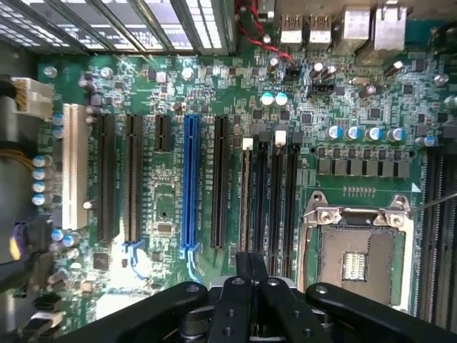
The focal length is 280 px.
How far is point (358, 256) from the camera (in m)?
0.192
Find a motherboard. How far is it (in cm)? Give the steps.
Position in the image: (196, 161)
Endpoints: (36, 194), (425, 182)
Span in pixels = √((425 - 36)² + (194 - 182)²) = 389 px
True span ≈ 27.2 cm
Distance from the camera = focal length × true span / span in pixels = 280 × 27.2 / 389 = 19.6 cm
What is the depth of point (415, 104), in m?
0.187
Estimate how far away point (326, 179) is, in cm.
19.3
